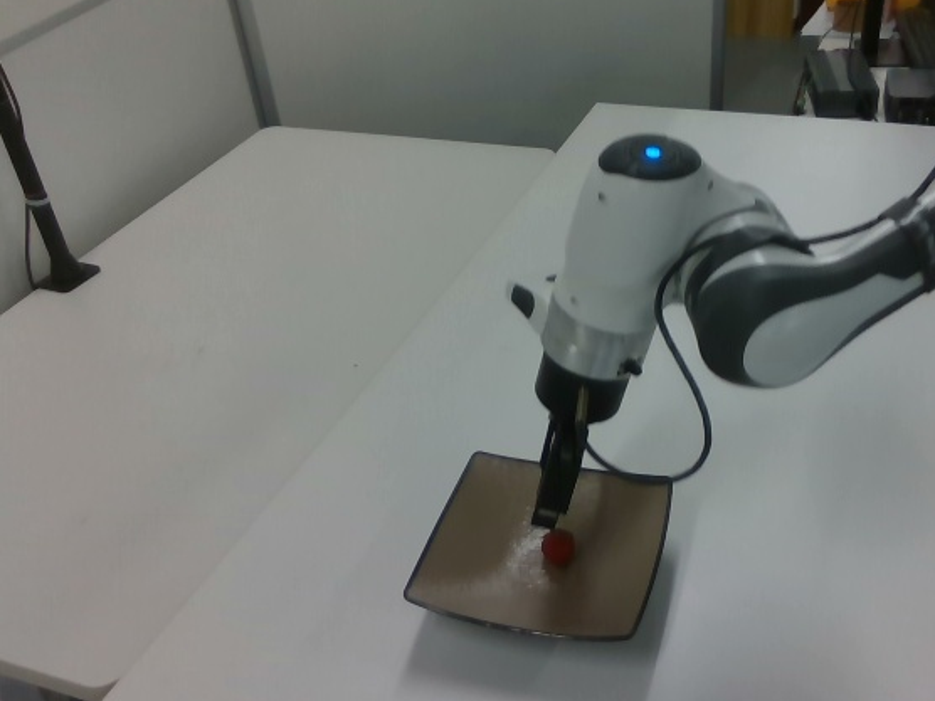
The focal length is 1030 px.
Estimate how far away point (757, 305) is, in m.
0.679
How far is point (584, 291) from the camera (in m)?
0.755
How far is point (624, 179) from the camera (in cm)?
69.8
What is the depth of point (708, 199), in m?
0.731
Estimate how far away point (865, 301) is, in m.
0.691
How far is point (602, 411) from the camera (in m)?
0.828
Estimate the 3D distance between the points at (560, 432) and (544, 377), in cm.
4.9
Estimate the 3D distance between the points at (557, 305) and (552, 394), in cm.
8.3
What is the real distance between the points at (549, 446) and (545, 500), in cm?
4.6
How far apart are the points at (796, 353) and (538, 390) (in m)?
0.232
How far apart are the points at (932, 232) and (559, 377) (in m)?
0.295
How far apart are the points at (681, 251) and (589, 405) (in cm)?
15.1
